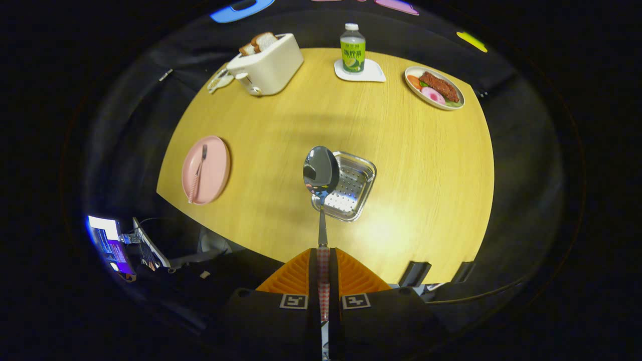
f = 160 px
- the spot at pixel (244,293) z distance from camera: 6.4 cm.
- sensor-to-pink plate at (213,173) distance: 37.0 cm.
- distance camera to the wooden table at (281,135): 36.4 cm.
